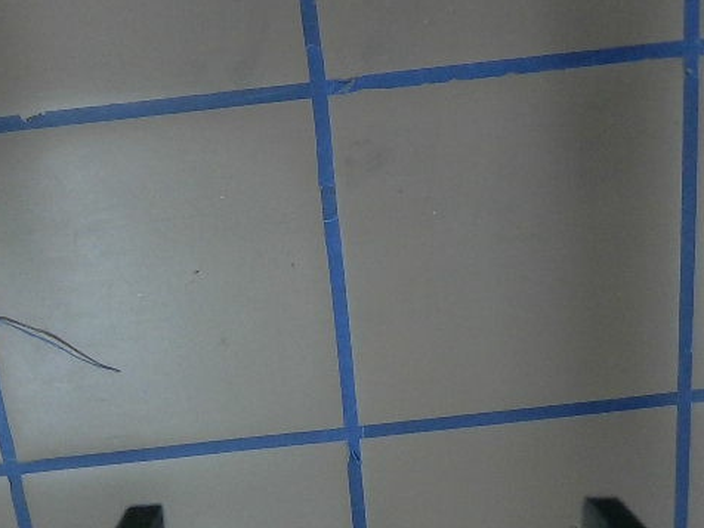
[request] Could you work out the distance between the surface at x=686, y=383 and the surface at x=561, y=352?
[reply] around 9.6 cm
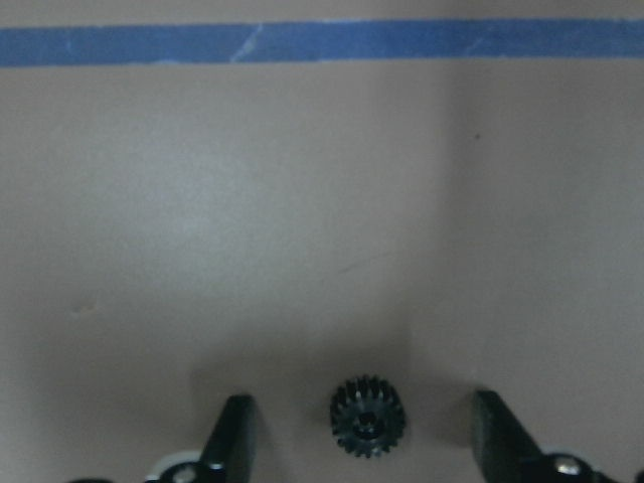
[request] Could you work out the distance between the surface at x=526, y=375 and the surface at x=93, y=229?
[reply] around 13.8 cm
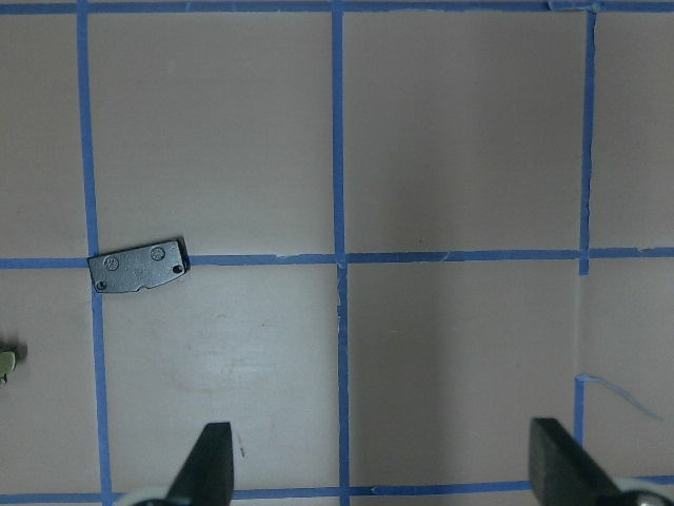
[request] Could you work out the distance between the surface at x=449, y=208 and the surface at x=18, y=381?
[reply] around 46.0 cm
